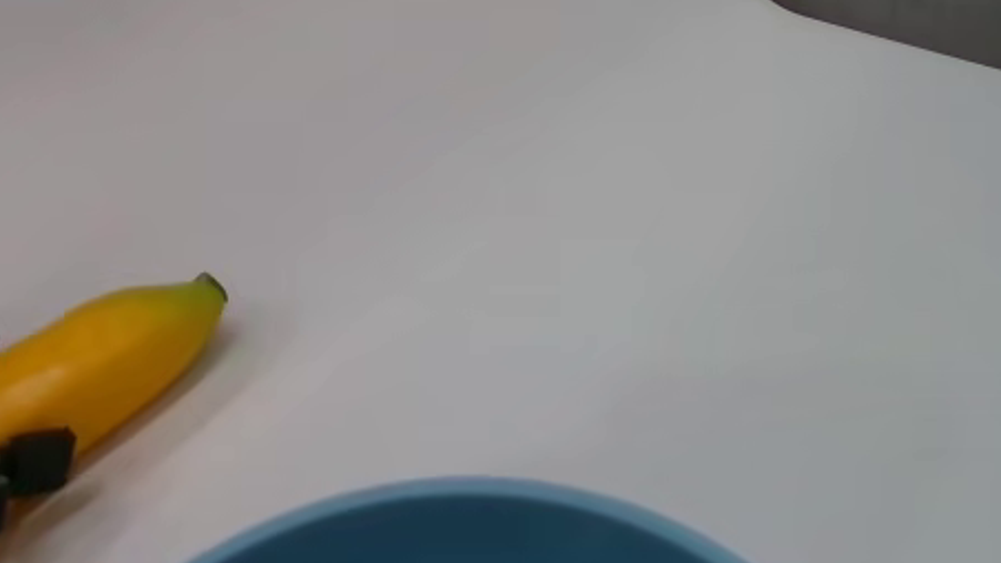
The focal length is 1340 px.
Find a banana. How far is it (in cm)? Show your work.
Pixel: (91, 366)
Edges: (48, 328), (108, 432)
Span in the image = sqrt((108 - 48)^2 + (432 - 328)^2) = 120 px
Physical span: about 3.6 cm
Distance = focal length * physical span / span in the image = 1340 * 3.6 / 120 = 40.2 cm
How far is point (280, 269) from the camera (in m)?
0.484
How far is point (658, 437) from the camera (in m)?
0.413
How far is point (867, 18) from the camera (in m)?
0.620
